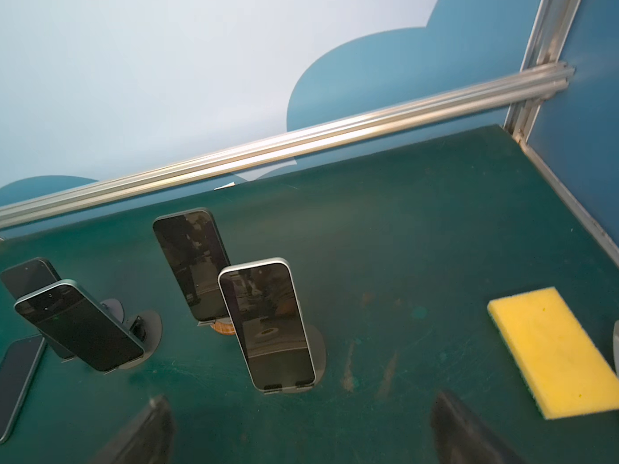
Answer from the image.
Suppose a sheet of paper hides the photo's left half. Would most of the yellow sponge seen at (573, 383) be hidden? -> No
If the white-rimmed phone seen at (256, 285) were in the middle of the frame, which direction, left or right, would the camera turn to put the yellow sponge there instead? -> Right
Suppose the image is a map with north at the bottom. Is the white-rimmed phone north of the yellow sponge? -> No
